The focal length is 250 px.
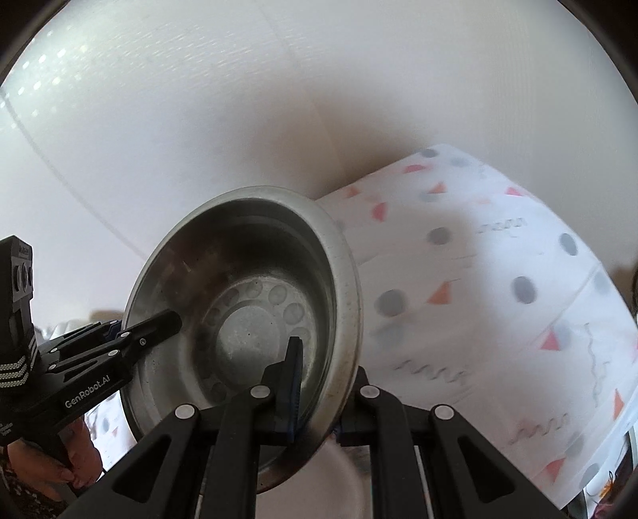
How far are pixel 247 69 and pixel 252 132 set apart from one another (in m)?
0.093

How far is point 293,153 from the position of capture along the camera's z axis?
0.325 meters

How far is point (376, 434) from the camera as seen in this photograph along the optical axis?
61 mm

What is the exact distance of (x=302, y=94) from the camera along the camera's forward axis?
264 mm

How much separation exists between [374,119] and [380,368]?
343 millimetres

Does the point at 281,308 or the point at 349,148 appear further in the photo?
the point at 349,148

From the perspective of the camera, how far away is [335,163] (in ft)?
1.159

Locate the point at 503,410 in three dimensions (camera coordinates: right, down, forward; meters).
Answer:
(0.149, 0.106, 0.129)

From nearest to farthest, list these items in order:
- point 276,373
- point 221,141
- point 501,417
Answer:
point 276,373 → point 501,417 → point 221,141

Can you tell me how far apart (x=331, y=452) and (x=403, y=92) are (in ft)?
1.513

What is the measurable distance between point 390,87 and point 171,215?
391 mm

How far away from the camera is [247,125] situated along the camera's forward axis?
0.277 metres

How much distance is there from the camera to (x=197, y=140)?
0.877 ft

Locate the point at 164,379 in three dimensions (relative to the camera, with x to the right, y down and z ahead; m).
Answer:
(-0.102, 0.070, 0.135)

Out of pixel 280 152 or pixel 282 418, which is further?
pixel 280 152

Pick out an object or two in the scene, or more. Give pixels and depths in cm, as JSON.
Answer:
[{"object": "patterned tablecloth", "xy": [499, 279], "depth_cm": 18.4}]

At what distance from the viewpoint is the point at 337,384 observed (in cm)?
7.6

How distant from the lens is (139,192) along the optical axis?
0.924 feet
